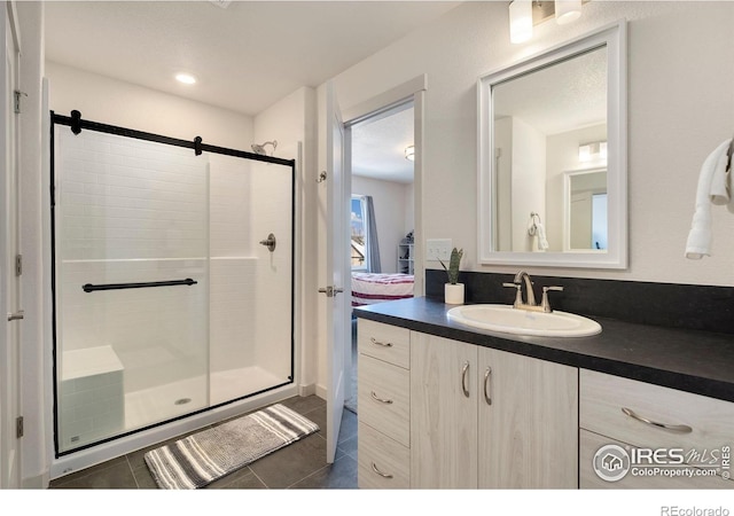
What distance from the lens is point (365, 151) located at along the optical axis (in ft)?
15.3

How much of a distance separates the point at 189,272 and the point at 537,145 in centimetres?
254

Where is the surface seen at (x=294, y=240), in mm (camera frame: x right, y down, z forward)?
(-600, -146, 2729)

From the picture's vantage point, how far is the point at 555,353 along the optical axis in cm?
92

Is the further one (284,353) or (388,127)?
(388,127)

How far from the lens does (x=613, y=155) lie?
127cm

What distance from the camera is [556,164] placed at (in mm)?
1449

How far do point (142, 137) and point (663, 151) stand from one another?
8.70ft

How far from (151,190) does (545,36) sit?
270cm

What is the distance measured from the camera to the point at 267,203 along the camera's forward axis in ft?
9.62

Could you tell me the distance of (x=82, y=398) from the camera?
189 cm

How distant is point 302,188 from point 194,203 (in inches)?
34.1

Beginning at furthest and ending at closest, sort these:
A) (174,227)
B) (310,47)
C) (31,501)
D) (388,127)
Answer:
(388,127) > (174,227) > (310,47) > (31,501)

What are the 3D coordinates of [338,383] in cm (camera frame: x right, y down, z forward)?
(-17, 77, 202)

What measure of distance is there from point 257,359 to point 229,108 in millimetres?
2324

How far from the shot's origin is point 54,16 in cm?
180

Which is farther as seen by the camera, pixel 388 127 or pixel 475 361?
pixel 388 127

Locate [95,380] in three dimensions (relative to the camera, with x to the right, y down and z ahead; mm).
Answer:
(-1592, 717, 1944)

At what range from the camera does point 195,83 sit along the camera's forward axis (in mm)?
2555

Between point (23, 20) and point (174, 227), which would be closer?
point (23, 20)

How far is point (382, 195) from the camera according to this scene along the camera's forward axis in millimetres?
6629

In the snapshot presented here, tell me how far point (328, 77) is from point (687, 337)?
2544mm

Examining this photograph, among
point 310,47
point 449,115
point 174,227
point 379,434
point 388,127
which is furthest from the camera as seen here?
point 388,127
